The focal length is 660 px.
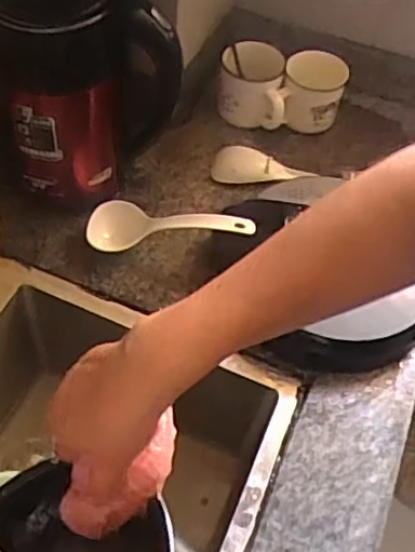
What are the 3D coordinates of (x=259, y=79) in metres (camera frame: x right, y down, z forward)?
(0.068, -0.257, 0.860)

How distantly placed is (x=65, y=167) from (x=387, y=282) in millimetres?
420

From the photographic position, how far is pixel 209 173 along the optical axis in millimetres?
843

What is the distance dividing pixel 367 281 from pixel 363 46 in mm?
609

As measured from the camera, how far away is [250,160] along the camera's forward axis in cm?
85.3

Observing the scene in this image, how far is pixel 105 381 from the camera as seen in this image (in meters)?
0.424

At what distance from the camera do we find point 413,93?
964mm

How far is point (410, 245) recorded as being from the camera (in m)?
0.407

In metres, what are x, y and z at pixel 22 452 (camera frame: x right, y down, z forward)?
(-0.218, 0.207, 0.769)

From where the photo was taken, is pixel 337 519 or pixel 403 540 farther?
pixel 403 540

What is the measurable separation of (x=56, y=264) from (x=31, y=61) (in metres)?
0.227

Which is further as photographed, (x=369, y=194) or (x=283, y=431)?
(x=283, y=431)

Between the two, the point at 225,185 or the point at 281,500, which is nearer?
the point at 281,500

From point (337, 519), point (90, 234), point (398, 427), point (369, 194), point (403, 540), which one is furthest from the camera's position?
point (403, 540)

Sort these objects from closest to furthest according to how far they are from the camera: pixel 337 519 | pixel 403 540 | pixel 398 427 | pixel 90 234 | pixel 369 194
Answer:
pixel 369 194
pixel 337 519
pixel 398 427
pixel 90 234
pixel 403 540

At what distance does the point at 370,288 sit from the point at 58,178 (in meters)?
0.422

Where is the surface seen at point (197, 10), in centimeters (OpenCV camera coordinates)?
(-1.8, -47.6, 116.9)

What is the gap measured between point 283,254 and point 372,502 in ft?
1.085

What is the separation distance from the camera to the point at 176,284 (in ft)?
2.448

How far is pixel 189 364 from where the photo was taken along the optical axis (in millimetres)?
407

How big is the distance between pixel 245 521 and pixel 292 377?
15.3 cm

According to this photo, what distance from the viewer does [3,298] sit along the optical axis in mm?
726

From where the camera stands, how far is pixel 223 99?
2.894ft
